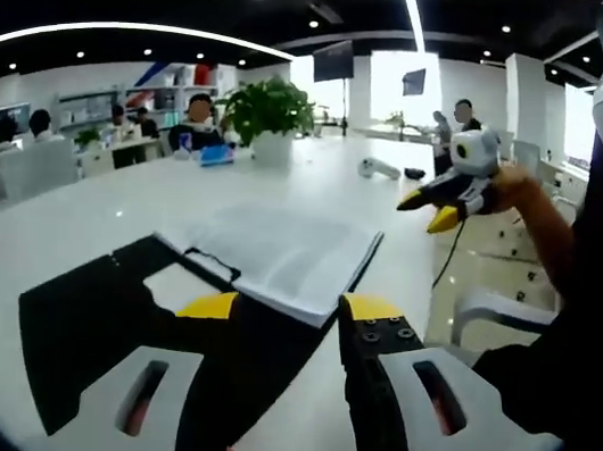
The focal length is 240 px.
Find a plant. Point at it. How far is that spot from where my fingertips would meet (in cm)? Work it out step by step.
Where the fingertips would meet: at (281, 289), depth ≈ 12.4 cm
Plant: at (273, 105), depth ≈ 72.9 cm
Ahead = object depth − fingertip depth = 72.9 − 12.4 = 60.5 cm
Right of the fingertips ≈ -3.7 cm
Down from the fingertips ≈ -34.1 cm
Straight-line distance = √(ahead² + right² + down²) = √(60.5² + (-3.7)² + (-34.1)²) = 69.5 cm
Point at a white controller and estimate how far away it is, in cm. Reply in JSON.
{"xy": [370, 165], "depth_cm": 69.5}
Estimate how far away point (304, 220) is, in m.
0.39
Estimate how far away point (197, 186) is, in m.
0.63
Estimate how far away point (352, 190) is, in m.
0.59
